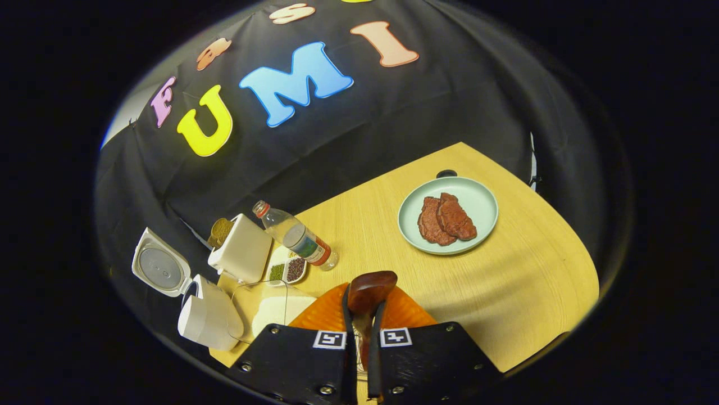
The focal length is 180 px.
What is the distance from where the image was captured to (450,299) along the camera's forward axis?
20.5 cm

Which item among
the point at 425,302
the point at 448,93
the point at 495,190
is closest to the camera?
the point at 425,302

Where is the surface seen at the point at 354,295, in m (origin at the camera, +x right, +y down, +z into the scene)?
(-0.004, 0.060, 0.095)

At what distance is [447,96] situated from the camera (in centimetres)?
46.6

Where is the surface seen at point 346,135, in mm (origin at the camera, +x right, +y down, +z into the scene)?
(-47, -263, 563)

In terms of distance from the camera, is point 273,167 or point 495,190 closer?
point 495,190

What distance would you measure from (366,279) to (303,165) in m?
0.597

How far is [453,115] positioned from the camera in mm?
506

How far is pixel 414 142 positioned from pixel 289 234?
0.523 meters

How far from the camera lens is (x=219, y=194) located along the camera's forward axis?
63.7 cm

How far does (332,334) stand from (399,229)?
0.278 metres

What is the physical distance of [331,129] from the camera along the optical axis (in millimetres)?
546

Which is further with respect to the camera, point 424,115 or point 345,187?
point 345,187

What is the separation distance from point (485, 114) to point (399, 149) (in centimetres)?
40.2

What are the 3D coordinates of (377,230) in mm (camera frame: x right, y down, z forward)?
(37, 62, 387)

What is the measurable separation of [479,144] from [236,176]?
3.260 ft

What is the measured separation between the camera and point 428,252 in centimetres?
26.9

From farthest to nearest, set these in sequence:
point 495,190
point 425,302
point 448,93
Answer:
point 448,93
point 495,190
point 425,302

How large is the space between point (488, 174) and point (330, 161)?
0.498 metres

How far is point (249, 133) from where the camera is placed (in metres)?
0.519

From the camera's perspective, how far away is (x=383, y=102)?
0.495 m

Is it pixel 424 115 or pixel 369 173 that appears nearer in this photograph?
pixel 424 115

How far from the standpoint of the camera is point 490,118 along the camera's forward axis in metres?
0.487
